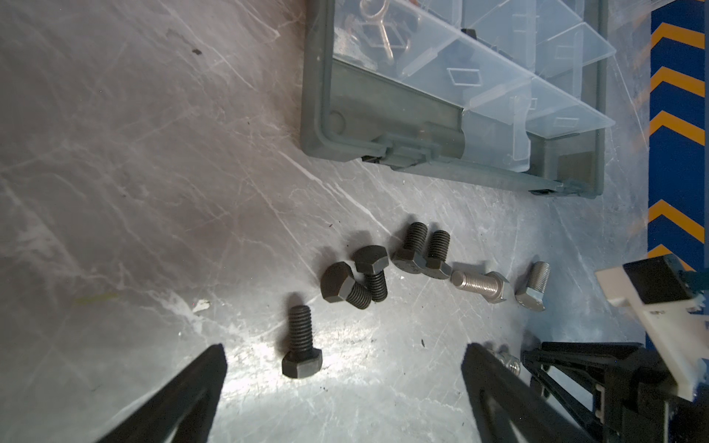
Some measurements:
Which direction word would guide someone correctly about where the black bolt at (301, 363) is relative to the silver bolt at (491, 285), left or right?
left
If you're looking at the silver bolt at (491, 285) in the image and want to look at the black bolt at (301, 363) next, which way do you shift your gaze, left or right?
left
